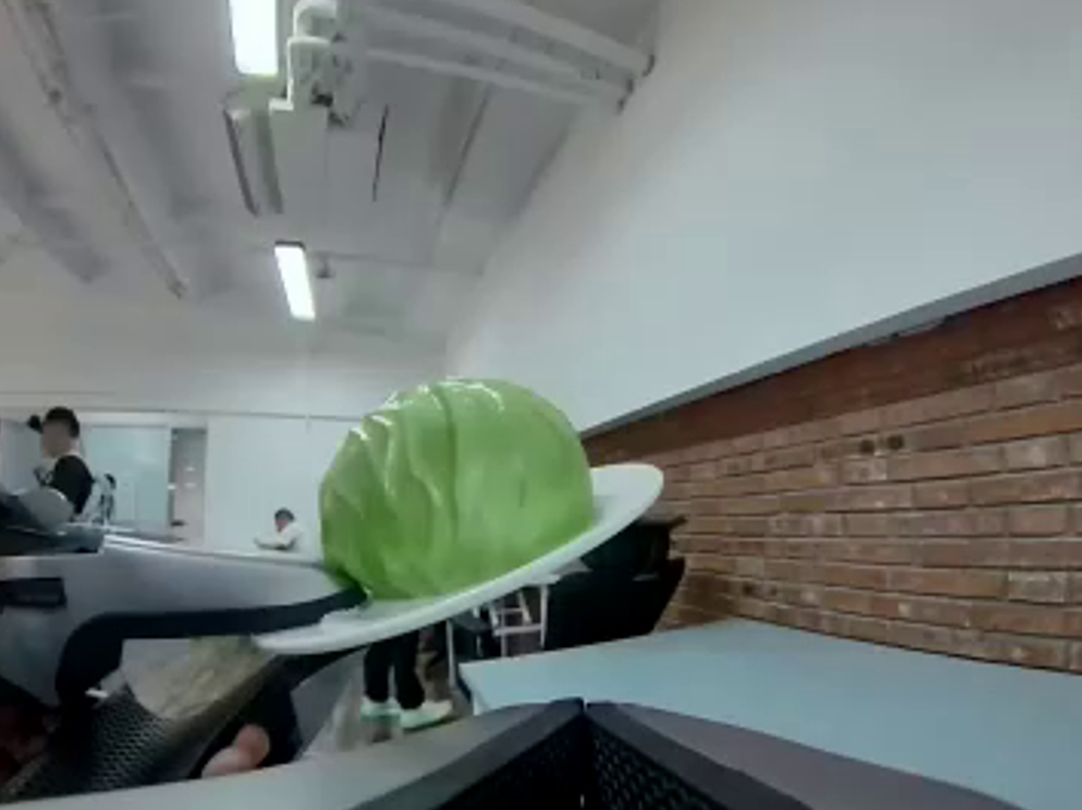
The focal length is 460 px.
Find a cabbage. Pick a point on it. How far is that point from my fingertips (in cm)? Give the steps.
Where the fingertips would meet: pixel (556, 689), depth ~ 10.7 cm
Cabbage: pixel (456, 481), depth ~ 12.4 cm
Forward = object depth - fingertip depth = 12.4 - 10.7 = 1.7 cm
Right of the fingertips ~ -2.8 cm
Down from the fingertips ~ -5.1 cm
Straight-line distance = sqrt(forward**2 + right**2 + down**2) = sqrt(1.7**2 + (-2.8)**2 + (-5.1)**2) = 6.1 cm
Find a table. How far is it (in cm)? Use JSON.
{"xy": [979, 713], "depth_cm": 49.3}
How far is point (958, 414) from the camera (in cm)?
73.6
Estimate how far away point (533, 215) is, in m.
2.49
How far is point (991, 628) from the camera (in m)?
0.65
